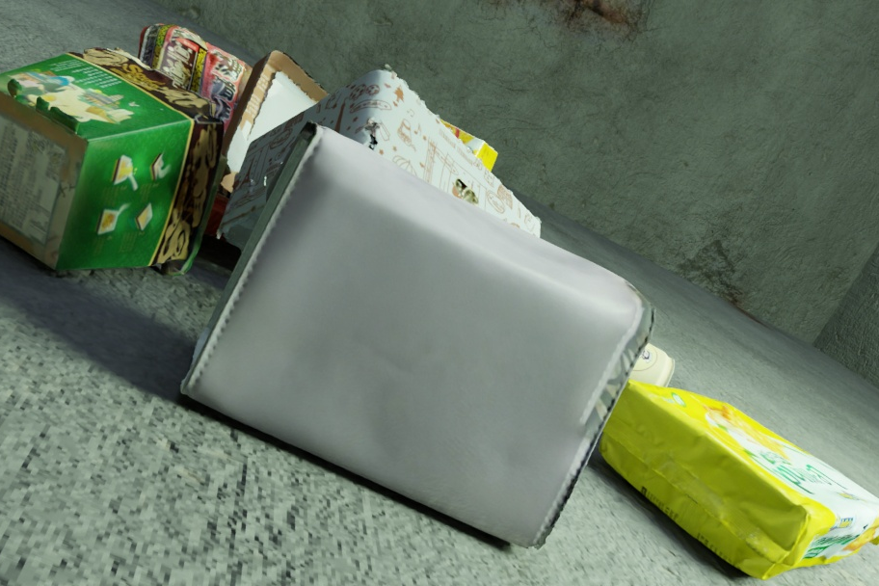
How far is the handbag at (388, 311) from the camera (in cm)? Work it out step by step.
Edge pixels: (242, 254), (601, 433)
Real size ≈ 20.4 cm
Size in the image = √((601 - 242)² + (433 - 254)²) = 401 px
Focal length ≈ 880 px
Depth = focal length × real size / size in the image = 880 × 20.4 / 401 = 44.8 cm
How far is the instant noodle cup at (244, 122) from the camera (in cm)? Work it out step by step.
Edge pixels: (322, 87), (207, 233)
Real size ≈ 14.6 cm
Size in the image = √((322 - 207)² + (233 - 87)²) = 186 px
Depth = focal length × real size / size in the image = 880 × 14.6 / 186 = 69.1 cm
